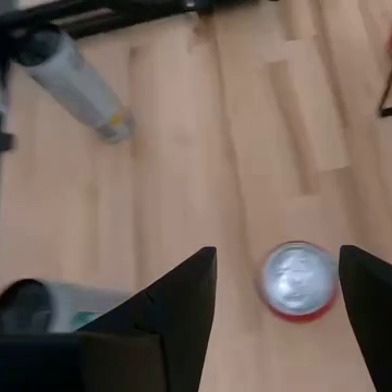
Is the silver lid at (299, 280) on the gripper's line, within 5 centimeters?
no
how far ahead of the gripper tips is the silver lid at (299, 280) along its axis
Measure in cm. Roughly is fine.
Around 13 centimeters forward.
